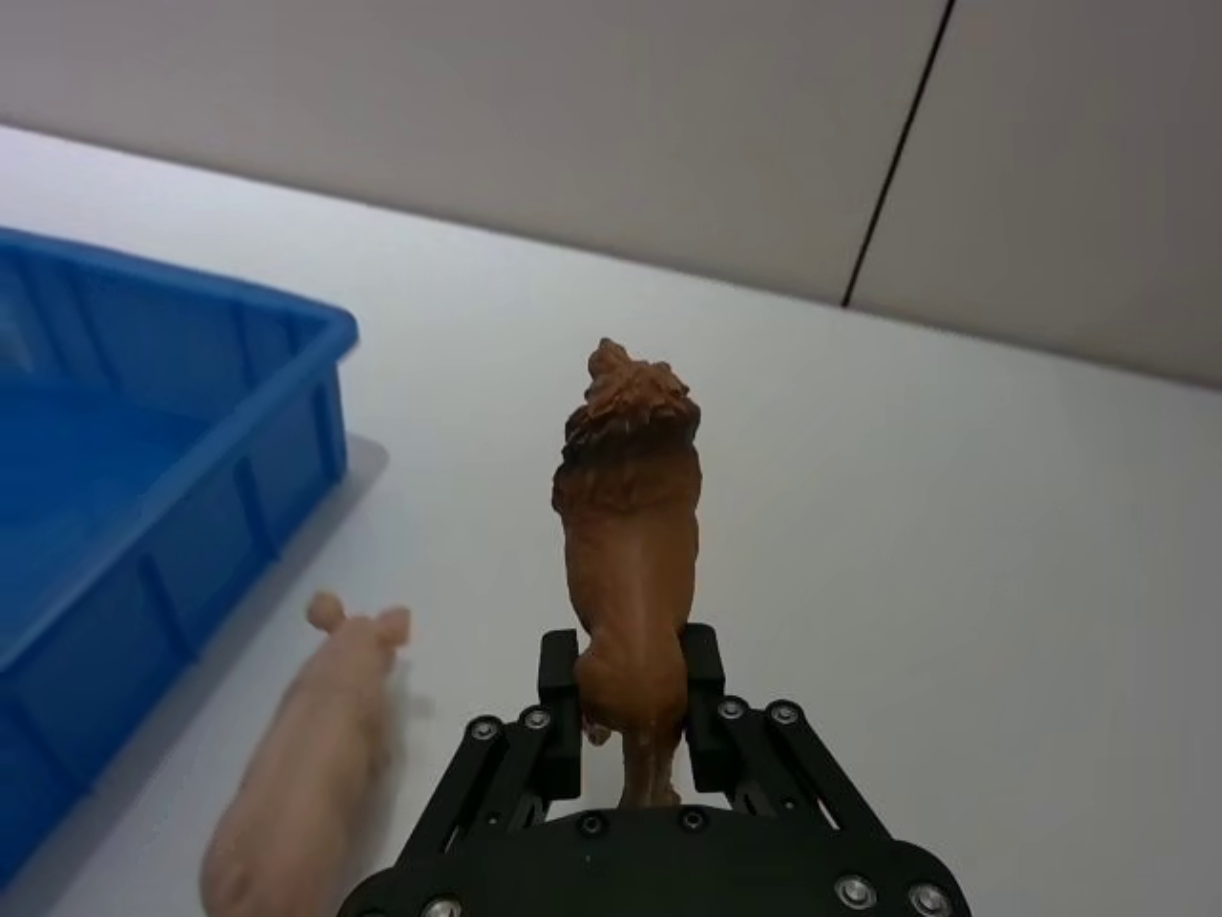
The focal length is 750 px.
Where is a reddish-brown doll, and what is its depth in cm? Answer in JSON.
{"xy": [631, 545], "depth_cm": 16.3}
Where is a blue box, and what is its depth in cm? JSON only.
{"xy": [174, 497], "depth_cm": 21.2}
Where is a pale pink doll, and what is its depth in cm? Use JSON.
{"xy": [308, 767], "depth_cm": 18.0}
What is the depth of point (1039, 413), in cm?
42.5
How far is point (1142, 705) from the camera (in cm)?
28.2
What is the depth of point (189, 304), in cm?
29.7
